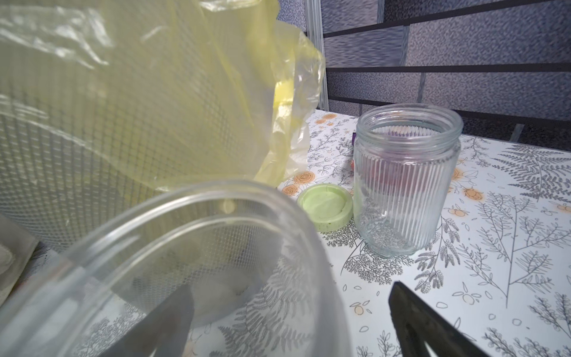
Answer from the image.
Input: Order the ribbed jar and the green lid by distance to the camera: which is closest?
Output: ribbed jar
Input: How long is it, the ribbed jar? Use millimeters.
Output: 138
